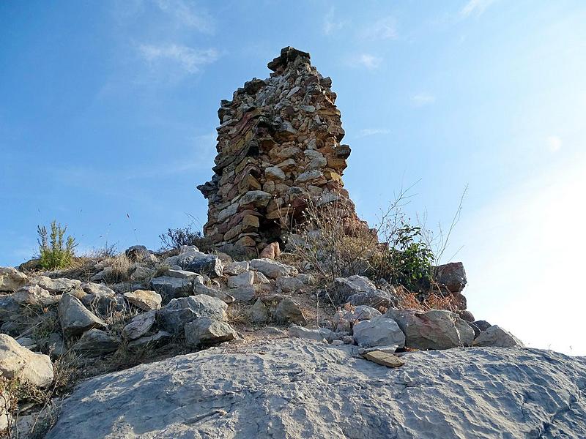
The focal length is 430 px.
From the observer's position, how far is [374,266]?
13.3ft

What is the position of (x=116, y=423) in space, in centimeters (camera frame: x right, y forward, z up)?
(-64, 156, -74)

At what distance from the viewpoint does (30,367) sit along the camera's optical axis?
1861mm

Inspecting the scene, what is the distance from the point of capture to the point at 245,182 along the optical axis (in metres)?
6.14

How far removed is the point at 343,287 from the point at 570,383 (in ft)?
5.66

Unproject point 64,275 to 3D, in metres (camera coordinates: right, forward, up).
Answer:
(-2.13, 3.98, -0.52)

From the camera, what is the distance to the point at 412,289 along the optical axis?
3945 mm

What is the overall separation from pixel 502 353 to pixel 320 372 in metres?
0.88

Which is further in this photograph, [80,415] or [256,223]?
[256,223]

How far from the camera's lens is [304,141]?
6531 mm

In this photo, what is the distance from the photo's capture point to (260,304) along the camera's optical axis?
9.77 ft

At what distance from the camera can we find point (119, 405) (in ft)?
5.48

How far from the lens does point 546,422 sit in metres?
1.54

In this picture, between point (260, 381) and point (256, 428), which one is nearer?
point (256, 428)

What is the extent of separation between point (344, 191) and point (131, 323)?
162 inches

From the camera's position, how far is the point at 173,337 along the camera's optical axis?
8.04ft

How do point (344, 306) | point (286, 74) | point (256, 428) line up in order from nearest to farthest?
point (256, 428), point (344, 306), point (286, 74)

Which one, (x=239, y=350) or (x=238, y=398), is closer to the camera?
(x=238, y=398)

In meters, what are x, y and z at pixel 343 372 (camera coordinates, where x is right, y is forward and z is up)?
(0.22, 1.84, -0.66)

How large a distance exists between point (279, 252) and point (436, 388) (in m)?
3.41

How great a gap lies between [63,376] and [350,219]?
394cm

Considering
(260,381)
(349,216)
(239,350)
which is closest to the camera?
(260,381)

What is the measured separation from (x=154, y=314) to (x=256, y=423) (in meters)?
1.32
